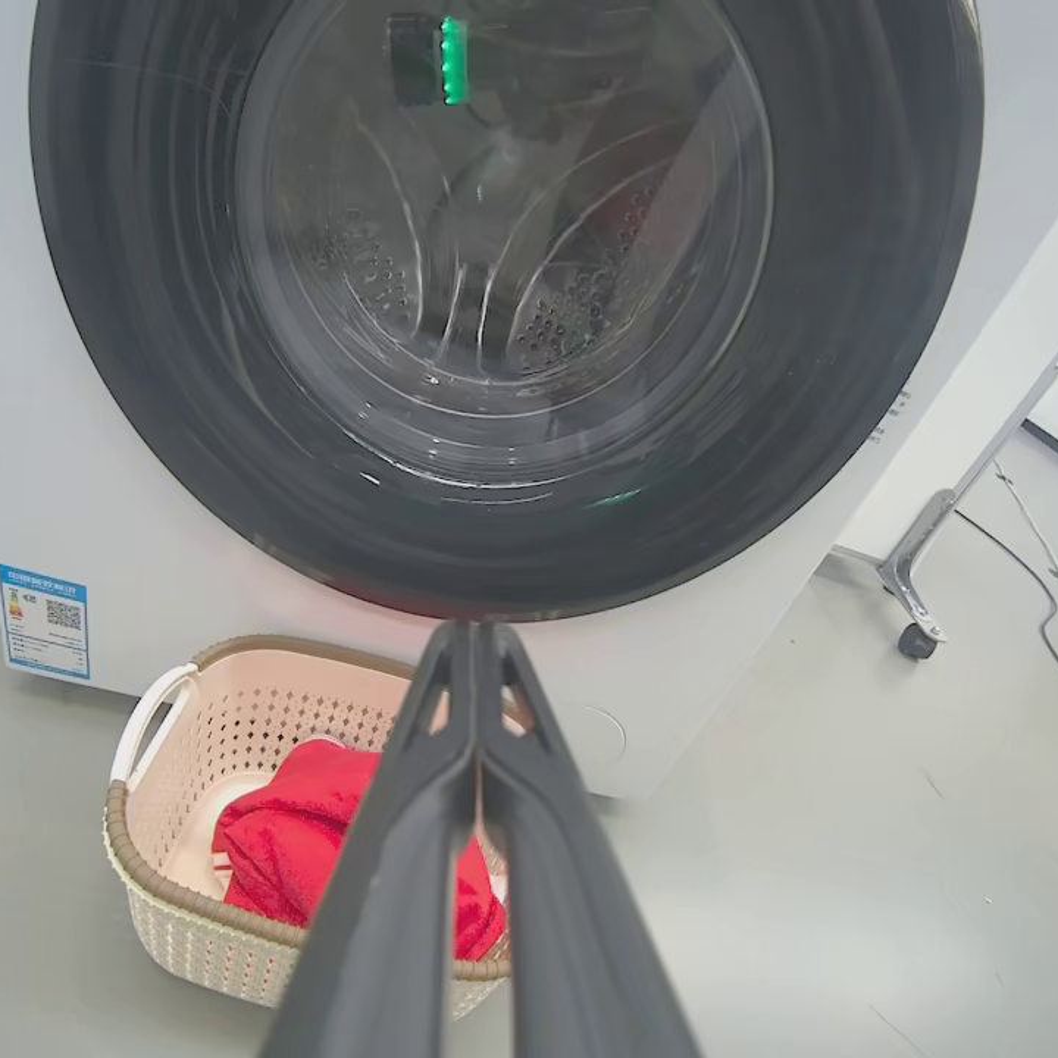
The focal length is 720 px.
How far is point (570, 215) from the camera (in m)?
0.395
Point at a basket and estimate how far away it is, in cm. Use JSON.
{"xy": [271, 692], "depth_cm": 51.0}
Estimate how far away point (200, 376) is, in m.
0.384
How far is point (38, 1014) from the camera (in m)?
0.394
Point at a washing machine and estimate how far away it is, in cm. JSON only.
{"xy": [460, 276], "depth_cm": 42.0}
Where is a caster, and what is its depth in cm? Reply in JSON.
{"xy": [917, 644], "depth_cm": 104.5}
